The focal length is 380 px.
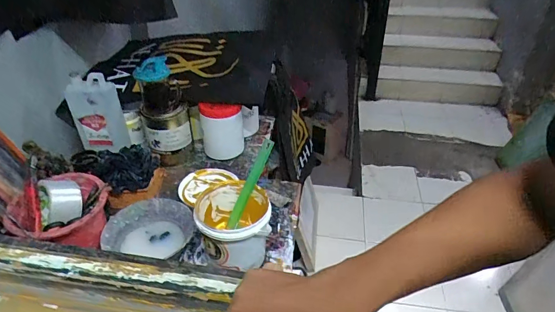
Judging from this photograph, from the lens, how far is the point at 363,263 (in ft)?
1.09

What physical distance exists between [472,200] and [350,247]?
5.002ft

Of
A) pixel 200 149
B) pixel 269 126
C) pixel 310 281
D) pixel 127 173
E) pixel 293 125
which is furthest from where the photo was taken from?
pixel 293 125

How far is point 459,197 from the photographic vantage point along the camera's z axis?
0.36 m

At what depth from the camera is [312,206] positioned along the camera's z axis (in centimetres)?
185.4

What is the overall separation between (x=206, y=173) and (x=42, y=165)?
0.32 meters

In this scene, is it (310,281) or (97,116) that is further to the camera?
(97,116)

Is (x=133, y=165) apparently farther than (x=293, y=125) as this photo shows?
No

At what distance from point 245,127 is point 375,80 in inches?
75.34

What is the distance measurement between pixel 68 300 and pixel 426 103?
2565 millimetres

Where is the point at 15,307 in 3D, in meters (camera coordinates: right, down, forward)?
(-0.307, 0.178, 0.444)

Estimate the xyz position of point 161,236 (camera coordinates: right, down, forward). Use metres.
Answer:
(-0.219, 0.152, 0.716)

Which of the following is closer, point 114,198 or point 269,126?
point 114,198

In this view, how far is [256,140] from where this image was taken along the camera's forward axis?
1013 millimetres

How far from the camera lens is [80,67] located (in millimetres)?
1011

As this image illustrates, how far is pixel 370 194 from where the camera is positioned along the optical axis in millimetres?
2137

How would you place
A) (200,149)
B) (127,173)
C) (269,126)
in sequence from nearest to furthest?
(127,173) → (200,149) → (269,126)

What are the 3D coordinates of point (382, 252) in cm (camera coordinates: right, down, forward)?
(9.4, 8.6, 33.8)

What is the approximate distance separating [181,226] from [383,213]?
154.2 cm

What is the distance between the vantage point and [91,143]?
35.76 inches

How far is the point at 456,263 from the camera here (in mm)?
334

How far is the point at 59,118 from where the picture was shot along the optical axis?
3.136 ft

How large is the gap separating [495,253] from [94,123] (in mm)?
827
